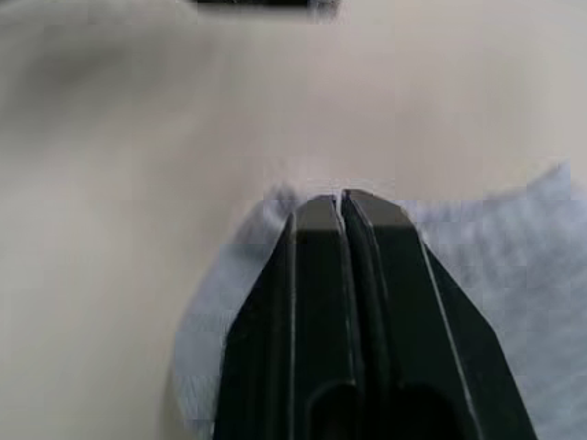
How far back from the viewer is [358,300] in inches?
2.64

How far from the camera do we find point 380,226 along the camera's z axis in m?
0.08

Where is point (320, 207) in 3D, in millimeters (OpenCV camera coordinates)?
(4, -2, 88)

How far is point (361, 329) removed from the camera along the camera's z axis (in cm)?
6.4

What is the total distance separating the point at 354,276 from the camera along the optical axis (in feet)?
0.23

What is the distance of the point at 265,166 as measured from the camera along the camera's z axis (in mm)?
180

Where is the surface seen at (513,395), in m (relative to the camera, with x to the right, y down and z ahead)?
(0.024, 0.019, 0.060)

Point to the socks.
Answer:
(527,273)

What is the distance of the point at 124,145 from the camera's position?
7.48 inches

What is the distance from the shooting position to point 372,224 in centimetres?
7.6

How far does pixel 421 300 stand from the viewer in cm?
6.5
